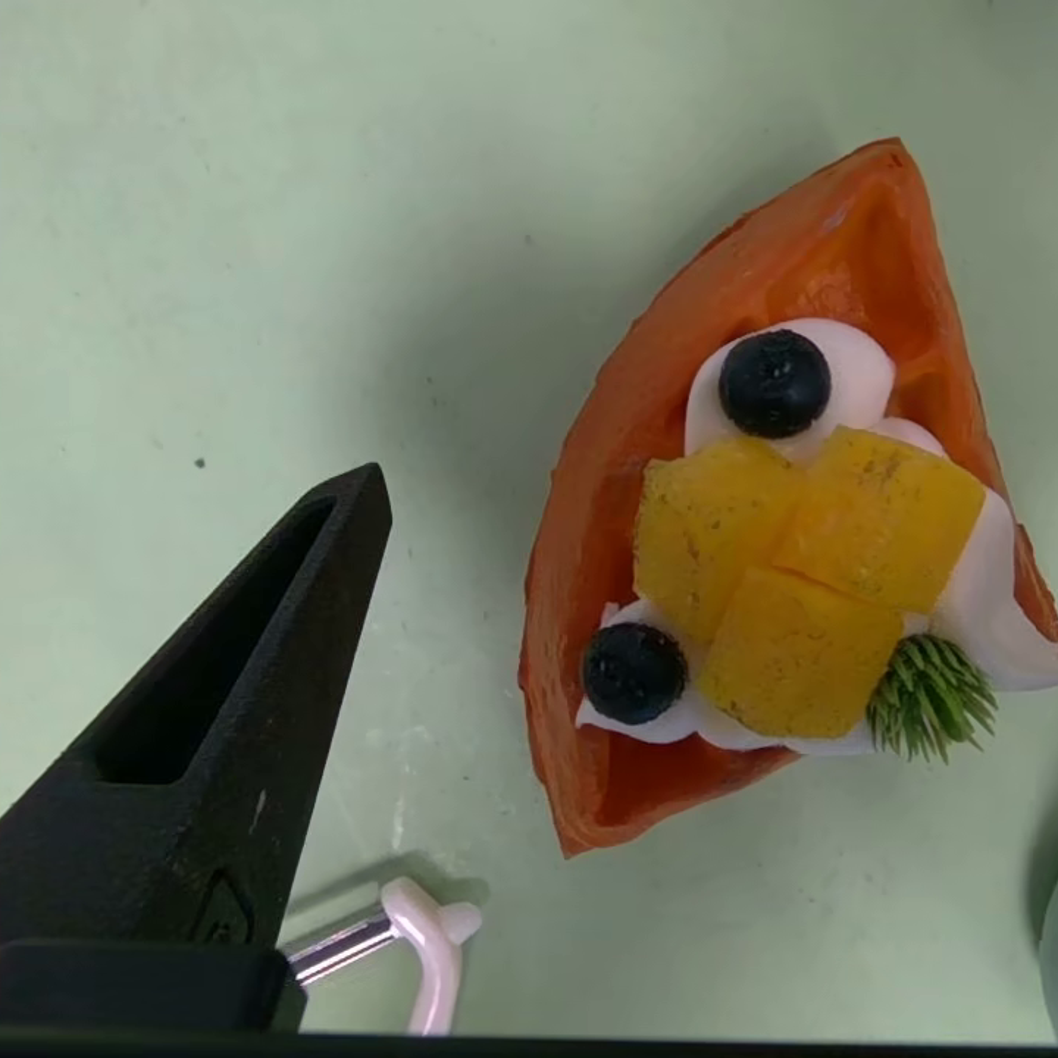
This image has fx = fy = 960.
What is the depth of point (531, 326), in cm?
15.5
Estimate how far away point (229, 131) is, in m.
0.15
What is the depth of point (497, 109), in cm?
14.9
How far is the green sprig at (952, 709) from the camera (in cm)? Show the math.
Real size: about 1.5 cm
Opposite edges: (880, 680), (992, 725)
Size in pixels = sqrt((992 - 880)^2 + (725 - 680)^2) = 121 px
Depth = focal length * real size / size in pixels = 960 * 1.5 / 121 = 11.9 cm
